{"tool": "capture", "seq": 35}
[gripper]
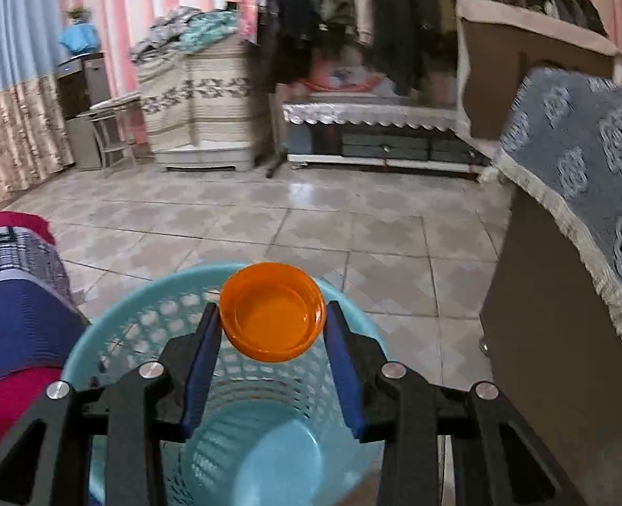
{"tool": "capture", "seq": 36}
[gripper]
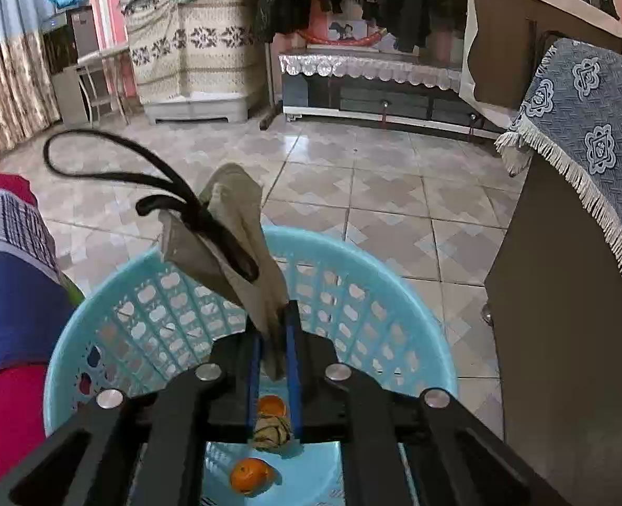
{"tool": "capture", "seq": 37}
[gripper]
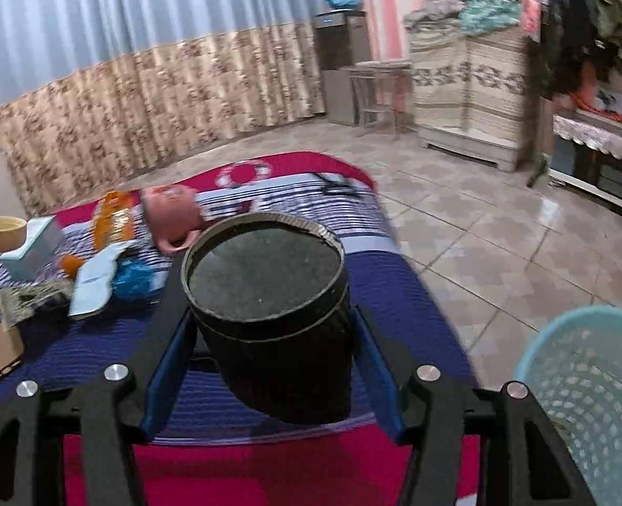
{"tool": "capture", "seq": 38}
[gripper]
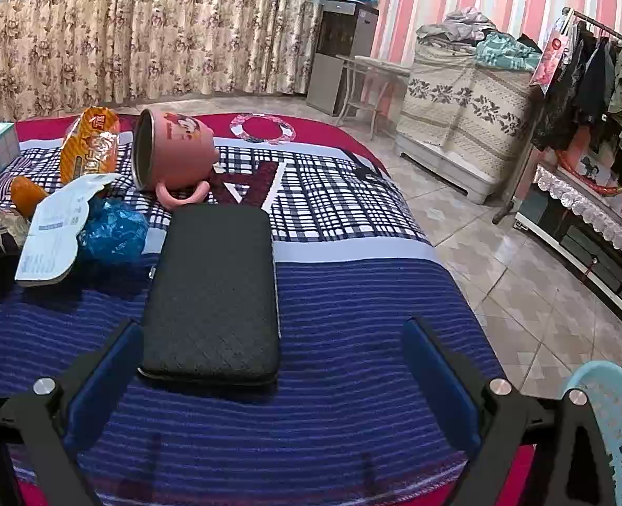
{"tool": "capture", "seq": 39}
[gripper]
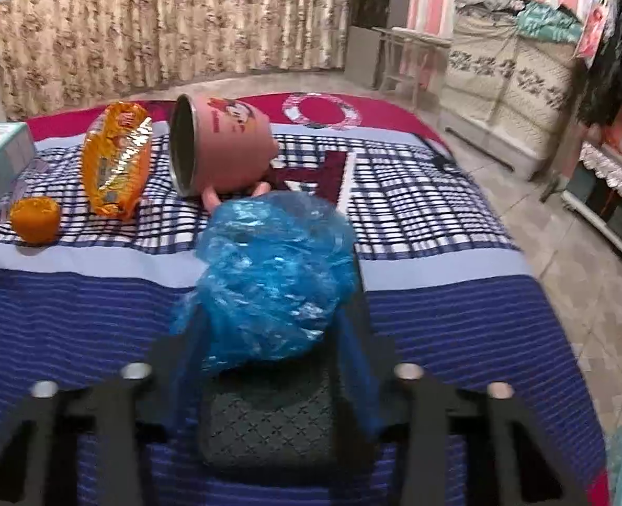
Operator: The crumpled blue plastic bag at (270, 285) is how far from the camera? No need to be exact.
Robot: around 0.12 m
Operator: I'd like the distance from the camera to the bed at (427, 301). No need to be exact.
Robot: around 0.19 m
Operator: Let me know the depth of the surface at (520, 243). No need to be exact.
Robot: around 1.11 m
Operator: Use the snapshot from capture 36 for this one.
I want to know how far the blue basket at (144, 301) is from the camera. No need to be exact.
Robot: around 0.24 m
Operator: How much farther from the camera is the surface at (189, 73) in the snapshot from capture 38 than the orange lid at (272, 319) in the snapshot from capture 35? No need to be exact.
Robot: 1.97 m
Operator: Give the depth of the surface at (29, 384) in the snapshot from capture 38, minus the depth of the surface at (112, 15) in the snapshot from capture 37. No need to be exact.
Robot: -1.36 m
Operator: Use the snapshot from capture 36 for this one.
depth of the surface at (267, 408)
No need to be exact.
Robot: around 0.33 m
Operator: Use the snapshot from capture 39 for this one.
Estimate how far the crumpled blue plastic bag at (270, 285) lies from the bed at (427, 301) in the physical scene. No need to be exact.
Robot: around 0.11 m
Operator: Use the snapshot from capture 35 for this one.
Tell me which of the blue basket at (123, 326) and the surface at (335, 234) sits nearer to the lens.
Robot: the blue basket at (123, 326)
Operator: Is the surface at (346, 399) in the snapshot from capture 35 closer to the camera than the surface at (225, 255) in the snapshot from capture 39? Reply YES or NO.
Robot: YES
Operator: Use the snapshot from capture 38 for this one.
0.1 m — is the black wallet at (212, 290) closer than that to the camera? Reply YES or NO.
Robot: NO
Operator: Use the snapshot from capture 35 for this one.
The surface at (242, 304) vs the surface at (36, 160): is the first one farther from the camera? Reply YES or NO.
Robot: NO
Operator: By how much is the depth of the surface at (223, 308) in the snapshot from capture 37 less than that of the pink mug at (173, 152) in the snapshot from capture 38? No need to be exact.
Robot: 0.16 m
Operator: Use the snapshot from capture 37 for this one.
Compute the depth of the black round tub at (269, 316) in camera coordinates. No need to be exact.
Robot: around 0.09 m
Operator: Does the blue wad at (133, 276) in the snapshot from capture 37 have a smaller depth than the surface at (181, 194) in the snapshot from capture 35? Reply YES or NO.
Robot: YES
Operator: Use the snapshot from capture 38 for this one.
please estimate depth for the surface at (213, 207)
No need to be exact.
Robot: around 0.25 m
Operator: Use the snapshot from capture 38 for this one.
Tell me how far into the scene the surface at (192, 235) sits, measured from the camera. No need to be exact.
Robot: around 0.22 m
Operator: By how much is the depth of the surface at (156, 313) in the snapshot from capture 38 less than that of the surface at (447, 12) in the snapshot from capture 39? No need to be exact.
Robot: 1.61 m
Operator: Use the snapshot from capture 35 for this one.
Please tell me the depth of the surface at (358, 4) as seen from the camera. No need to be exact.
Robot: around 1.22 m
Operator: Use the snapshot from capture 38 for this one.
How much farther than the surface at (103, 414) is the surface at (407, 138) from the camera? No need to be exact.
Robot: around 1.88 m
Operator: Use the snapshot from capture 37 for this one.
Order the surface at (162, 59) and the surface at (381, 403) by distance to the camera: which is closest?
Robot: the surface at (381, 403)
